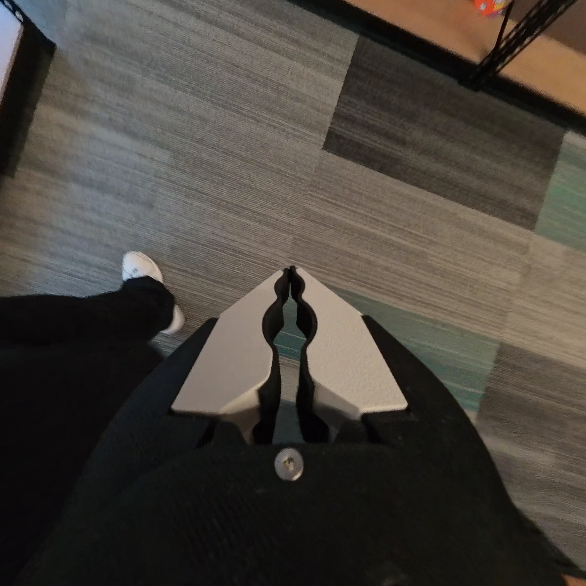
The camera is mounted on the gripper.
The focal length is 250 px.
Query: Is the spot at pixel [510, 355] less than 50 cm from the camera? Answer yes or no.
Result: no
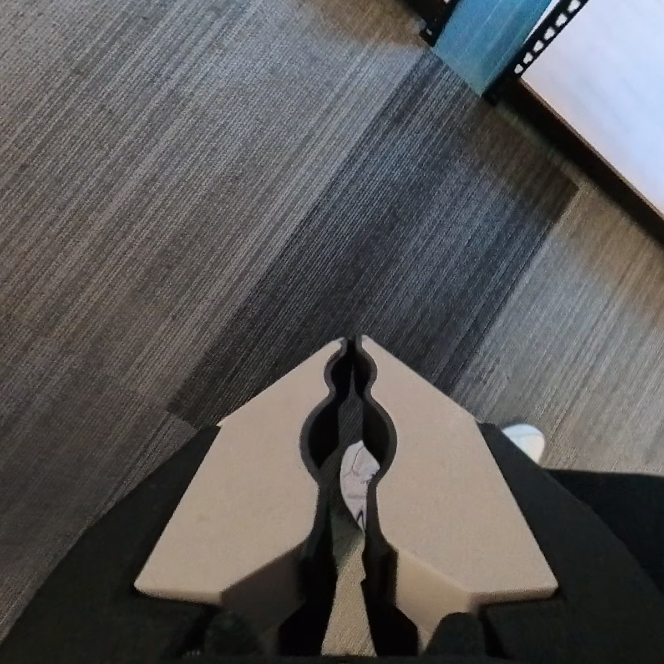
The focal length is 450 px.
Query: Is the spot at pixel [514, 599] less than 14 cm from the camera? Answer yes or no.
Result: yes
